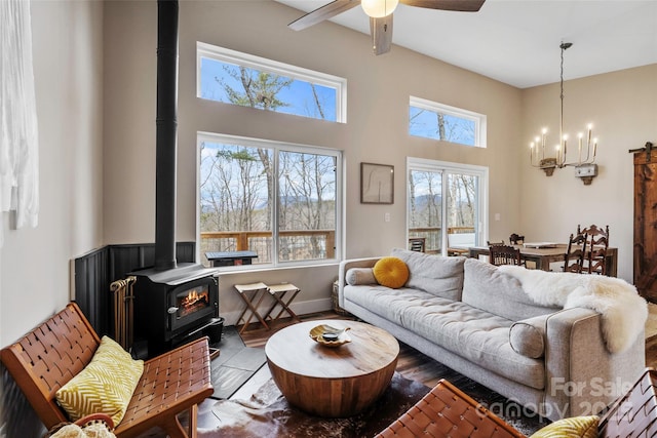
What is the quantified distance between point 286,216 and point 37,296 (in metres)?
2.62

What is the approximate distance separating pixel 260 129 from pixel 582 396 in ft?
11.5

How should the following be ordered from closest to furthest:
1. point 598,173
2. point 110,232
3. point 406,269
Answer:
point 110,232 → point 406,269 → point 598,173

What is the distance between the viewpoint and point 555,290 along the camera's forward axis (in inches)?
88.4

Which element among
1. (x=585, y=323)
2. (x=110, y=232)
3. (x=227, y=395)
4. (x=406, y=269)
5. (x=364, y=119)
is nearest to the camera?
(x=585, y=323)

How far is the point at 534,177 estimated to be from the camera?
6.17m

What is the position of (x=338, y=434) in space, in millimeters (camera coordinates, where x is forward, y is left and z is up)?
(1817, -54, -1196)

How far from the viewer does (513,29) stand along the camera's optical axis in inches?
166

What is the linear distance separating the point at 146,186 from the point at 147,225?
37 cm

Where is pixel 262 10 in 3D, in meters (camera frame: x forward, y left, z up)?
(3.69, 0.75, 2.35)

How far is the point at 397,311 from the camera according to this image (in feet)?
9.21

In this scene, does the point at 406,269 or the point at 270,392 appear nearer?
the point at 270,392

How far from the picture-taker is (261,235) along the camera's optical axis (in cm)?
385

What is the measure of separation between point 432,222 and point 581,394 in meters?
3.66

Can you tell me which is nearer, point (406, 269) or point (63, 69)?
point (63, 69)

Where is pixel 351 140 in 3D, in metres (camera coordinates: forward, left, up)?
(4.32, -0.31, 1.04)

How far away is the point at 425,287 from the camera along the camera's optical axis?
10.8ft

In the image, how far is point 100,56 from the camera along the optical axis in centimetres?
280

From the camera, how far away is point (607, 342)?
183 centimetres

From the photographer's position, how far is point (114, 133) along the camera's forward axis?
2965 millimetres

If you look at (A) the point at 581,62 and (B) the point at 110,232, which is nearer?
(B) the point at 110,232

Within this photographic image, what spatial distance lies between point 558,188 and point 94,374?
272 inches

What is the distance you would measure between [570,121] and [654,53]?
130 centimetres
